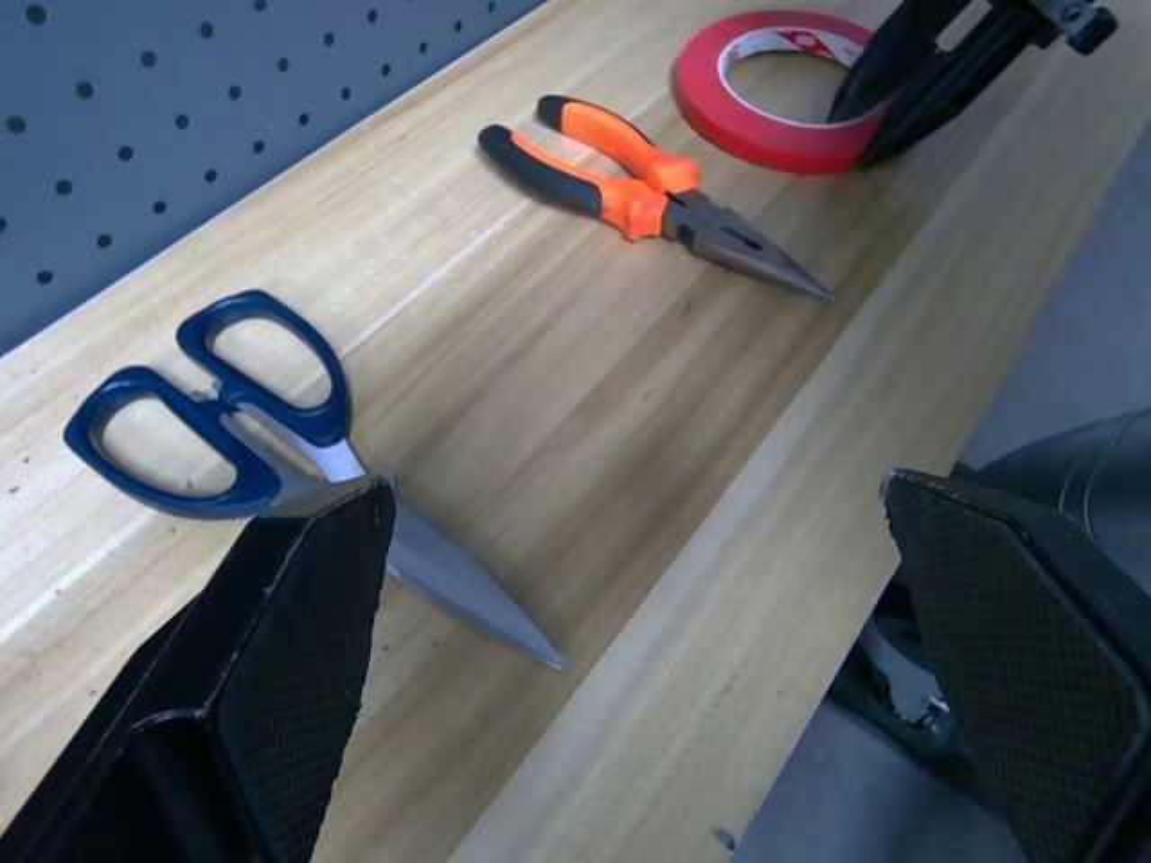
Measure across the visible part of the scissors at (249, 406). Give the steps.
True size ≈ 8.0 cm
Endpoints: (98, 471), (341, 367)
Apparent size = √((341 − 98)² + (471 − 367)²) = 264 px
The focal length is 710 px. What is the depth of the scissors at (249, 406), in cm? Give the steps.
Distance = focal length × true size / apparent size = 710 × 8.0 / 264 = 21.5 cm
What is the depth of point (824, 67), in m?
0.354
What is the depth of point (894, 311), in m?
0.257
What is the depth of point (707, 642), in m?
0.195
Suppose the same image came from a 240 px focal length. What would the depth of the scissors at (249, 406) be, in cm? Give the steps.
Distance = focal length × true size / apparent size = 240 × 8.0 / 264 = 7.3 cm
